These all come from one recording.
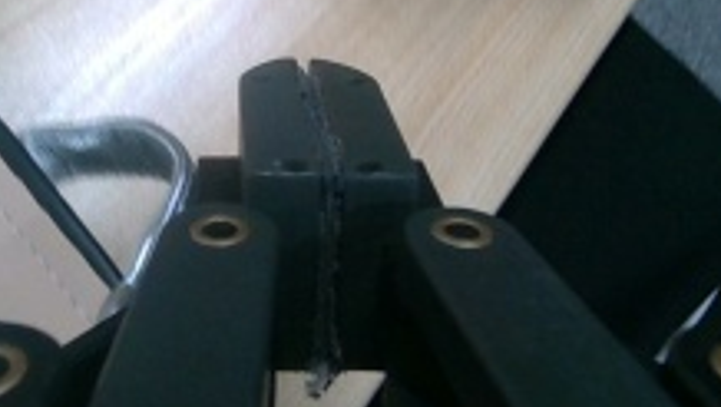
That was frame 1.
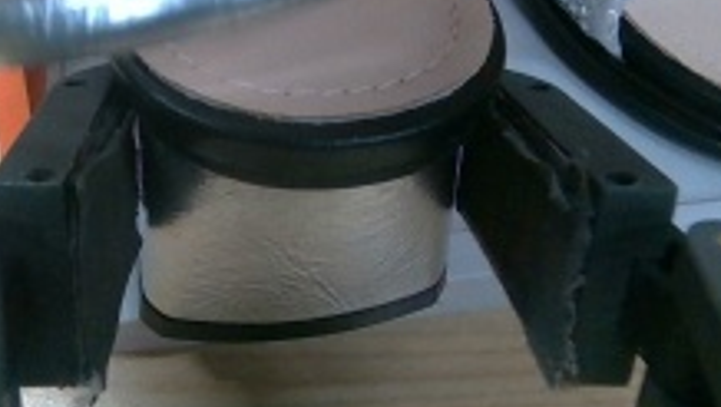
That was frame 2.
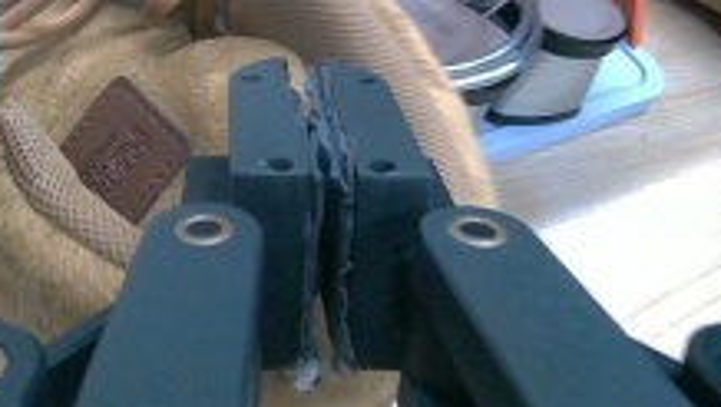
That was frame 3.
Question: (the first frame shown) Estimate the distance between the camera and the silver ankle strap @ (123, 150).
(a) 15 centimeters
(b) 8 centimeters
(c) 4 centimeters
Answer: a

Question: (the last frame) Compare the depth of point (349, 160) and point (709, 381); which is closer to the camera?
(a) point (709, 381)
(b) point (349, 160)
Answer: a

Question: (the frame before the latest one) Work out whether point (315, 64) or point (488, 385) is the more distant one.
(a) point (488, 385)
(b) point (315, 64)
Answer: a

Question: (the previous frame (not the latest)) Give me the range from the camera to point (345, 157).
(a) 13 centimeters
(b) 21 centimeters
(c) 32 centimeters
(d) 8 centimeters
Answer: d

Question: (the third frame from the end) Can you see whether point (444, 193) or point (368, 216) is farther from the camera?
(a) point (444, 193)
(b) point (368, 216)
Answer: a

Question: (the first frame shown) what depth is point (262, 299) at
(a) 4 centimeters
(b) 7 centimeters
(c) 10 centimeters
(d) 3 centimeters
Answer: b

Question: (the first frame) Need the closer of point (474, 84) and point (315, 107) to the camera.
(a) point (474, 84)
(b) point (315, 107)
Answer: b

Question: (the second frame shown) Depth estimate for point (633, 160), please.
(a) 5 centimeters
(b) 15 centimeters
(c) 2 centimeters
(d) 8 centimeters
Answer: d

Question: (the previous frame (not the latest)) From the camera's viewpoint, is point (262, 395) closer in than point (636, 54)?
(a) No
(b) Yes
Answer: b

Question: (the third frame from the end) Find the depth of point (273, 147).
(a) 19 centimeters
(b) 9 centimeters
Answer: b

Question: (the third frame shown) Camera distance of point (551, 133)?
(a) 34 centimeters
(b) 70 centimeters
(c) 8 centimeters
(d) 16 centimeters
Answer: a

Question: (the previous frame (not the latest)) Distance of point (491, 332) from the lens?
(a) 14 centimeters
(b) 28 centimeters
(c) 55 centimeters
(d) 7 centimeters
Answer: a

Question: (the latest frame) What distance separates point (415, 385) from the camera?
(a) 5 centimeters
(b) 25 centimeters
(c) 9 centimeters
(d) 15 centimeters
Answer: c

